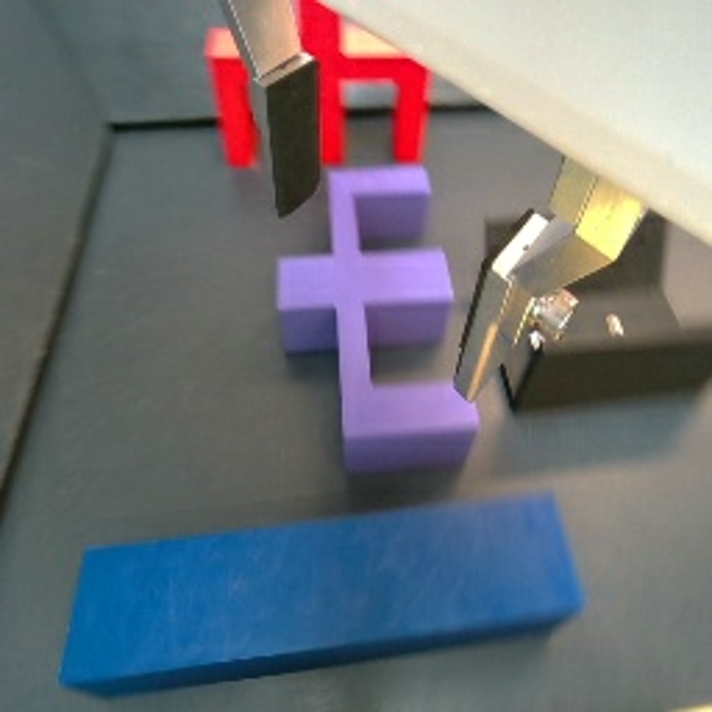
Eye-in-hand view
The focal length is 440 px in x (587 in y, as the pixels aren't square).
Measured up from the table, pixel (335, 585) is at thirty-seven millimetres.
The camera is two hundred fifteen millimetres above the table.
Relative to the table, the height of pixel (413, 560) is thirty-seven millimetres.
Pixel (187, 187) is zero millimetres above the table.
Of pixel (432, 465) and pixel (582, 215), pixel (432, 465) is lower.
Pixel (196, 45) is thirty-eight millimetres above the table.
